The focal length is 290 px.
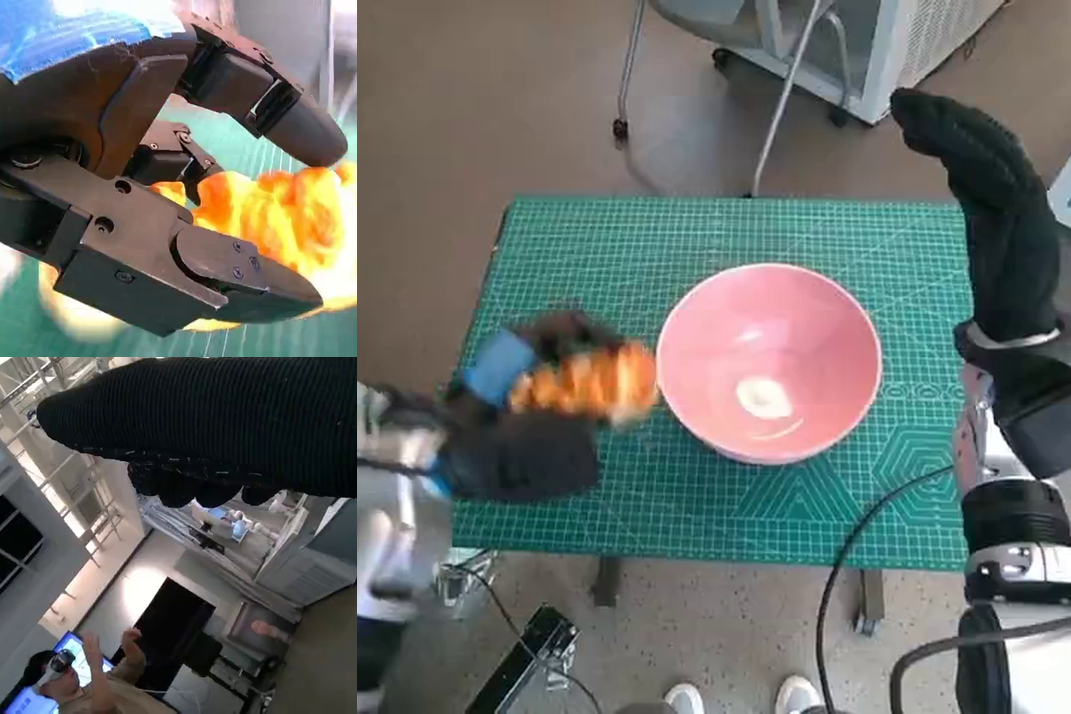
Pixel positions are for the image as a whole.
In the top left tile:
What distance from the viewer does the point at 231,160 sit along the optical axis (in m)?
0.329

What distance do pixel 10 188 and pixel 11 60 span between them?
0.94 inches

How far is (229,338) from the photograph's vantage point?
0.564 feet

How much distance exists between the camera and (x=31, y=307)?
0.656 ft

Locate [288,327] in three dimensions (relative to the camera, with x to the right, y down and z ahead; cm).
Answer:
(6.6, 9.0, 17.3)

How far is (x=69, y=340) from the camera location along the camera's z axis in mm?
180

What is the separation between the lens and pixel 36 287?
21.3 centimetres

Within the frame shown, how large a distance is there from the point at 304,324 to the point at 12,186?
18.1 centimetres

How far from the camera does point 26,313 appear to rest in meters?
0.197

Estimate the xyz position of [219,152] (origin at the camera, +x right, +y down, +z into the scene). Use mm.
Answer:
(48, -30, 343)

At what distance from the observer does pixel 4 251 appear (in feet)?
0.796

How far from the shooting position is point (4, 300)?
206 mm

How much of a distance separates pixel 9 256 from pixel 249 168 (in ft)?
0.786
